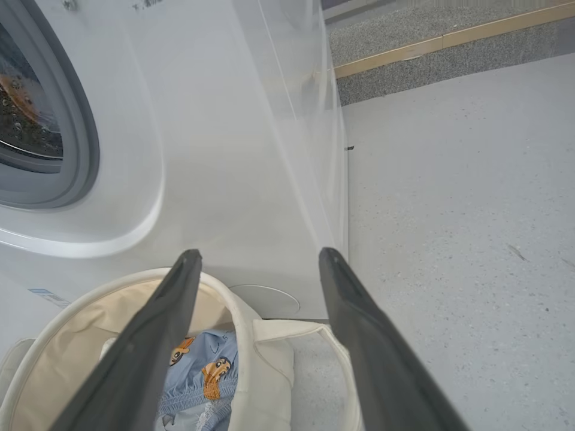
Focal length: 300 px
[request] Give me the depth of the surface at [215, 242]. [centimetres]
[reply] The surface at [215, 242] sits about 31.7 cm away.
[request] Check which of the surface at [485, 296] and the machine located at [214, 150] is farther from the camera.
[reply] The more distant is the surface at [485, 296].
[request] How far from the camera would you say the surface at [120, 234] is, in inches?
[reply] Roughly 14.2 in from the viewpoint.
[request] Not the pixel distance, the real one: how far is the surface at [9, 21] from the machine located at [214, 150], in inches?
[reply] Around 6.2 in.
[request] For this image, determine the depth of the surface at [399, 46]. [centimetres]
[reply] The camera is 76.8 cm from the surface at [399, 46].
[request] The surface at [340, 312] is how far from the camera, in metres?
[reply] Roughly 0.083 m from the viewpoint.
